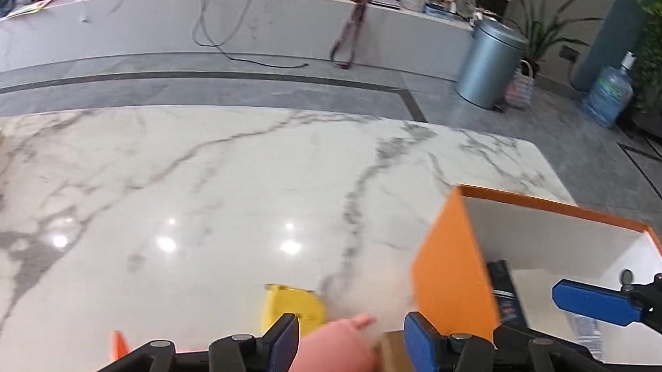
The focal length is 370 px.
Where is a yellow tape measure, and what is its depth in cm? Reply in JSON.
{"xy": [295, 304], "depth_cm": 30.7}
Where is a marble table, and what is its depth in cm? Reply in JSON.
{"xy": [175, 179], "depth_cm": 39.3}
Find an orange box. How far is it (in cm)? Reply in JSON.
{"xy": [454, 269], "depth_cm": 28.4}
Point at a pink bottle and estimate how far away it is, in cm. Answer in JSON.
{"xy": [330, 369], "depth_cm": 24.3}
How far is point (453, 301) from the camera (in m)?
0.282
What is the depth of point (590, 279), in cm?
43.3
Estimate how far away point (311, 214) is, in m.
0.404
